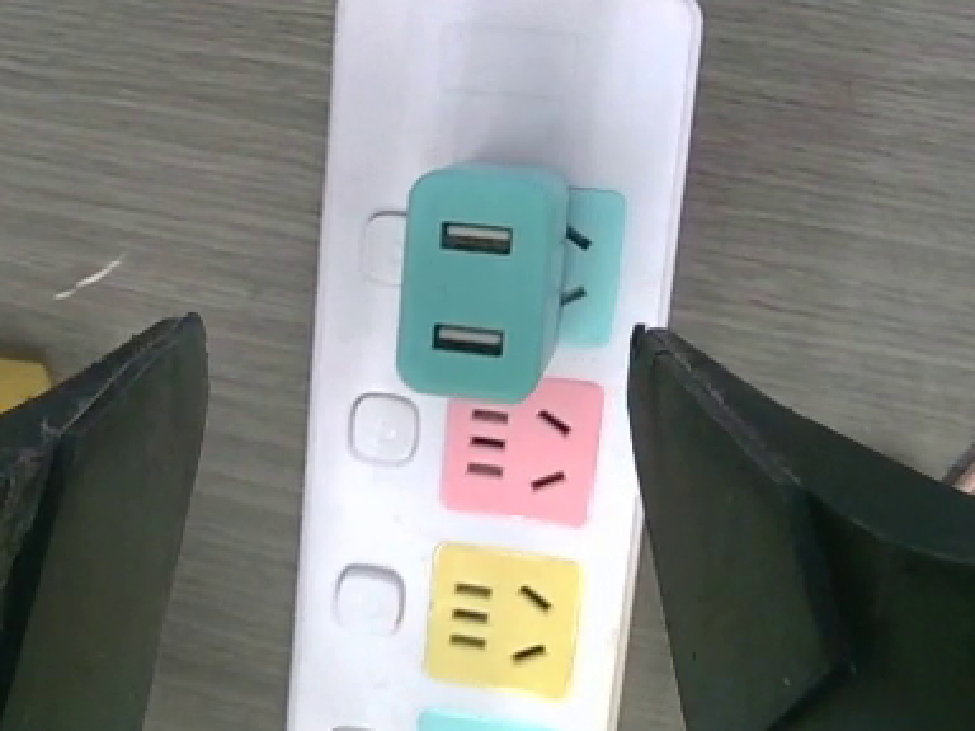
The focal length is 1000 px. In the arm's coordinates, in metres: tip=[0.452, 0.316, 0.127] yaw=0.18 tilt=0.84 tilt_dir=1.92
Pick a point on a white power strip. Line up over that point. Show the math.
White power strip: at (468, 554)
Where the gripper would land: (439, 326)
Error right in the image ≈ -0.002 m
Error up in the image ≈ -0.060 m
Image right, in the arm's axes = (cos(yaw), sin(yaw)) = (cos(0.18), sin(0.18)) = (0.984, 0.179)
Image up, in the arm's axes = (-sin(yaw), cos(yaw)) = (-0.179, 0.984)
Move = error right × image right + error up × image up = -0.002 × (0.984, 0.179) + (-0.060) × (-0.179, 0.984) = (0.009, -0.059) m
Target = tip + move = (0.452, 0.316) + (0.009, -0.059) = (0.461, 0.257) m
Distance to move = √(0.009² + (-0.059)²) = 0.060 m
Lined up before the move (within 0.02 m)? 0.060 ≥ 0.02, so no
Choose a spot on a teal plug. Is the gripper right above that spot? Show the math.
Teal plug: at (486, 229)
Where the gripper would land: (439, 326)
Error right in the image ≈ 0.008 m
Error up in the image ≈ 0.017 m
Image right, in the arm's axes = (cos(yaw), sin(yaw)) = (cos(0.18), sin(0.18)) = (0.984, 0.179)
Image up, in the arm's axes = (-sin(yaw), cos(yaw)) = (-0.179, 0.984)
Move = error right × image right + error up × image up = 0.008 × (0.984, 0.179) + 0.017 × (-0.179, 0.984) = (0.005, 0.018) m
Target = tip + move = (0.452, 0.316) + (0.005, 0.018) = (0.457, 0.334) m
Distance to move = √(0.005² + 0.018²) = 0.019 m
Lined up (within 0.02 m)? 0.019 < 0.02, so yes
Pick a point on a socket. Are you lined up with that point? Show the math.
Socket: at (519, 460)
Where the gripper would land: (439, 326)
Error right in the image ≈ 0.010 m
Error up in the image ≈ -0.036 m
Image right, in the arm's axes = (cos(yaw), sin(yaw)) = (cos(0.18), sin(0.18)) = (0.984, 0.179)
Image up, in the arm's axes = (-sin(yaw), cos(yaw)) = (-0.179, 0.984)
Move = error right × image right + error up × image up = 0.010 × (0.984, 0.179) + (-0.036) × (-0.179, 0.984) = (0.016, -0.034) m
Target = tip + move = (0.452, 0.316) + (0.016, -0.034) = (0.468, 0.282) m
Distance to move = √(0.016² + (-0.034)²) = 0.038 m
Lined up (within 0.02 m)? 0.038 ≥ 0.02, so no
